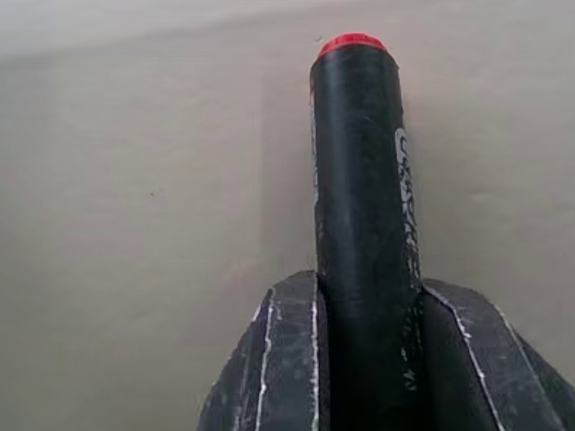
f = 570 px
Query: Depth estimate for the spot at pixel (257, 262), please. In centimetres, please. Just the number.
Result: 11.1
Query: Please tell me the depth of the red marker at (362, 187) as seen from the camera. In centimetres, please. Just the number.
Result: 9.7
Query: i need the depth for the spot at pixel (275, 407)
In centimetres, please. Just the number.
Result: 6.3
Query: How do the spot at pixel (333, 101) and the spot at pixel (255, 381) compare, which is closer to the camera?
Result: spot at pixel (255, 381)
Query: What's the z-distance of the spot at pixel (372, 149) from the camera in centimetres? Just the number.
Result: 10.0
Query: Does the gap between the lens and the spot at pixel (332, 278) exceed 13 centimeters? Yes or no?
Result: No
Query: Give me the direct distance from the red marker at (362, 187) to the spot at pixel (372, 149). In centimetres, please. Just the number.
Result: 0.8
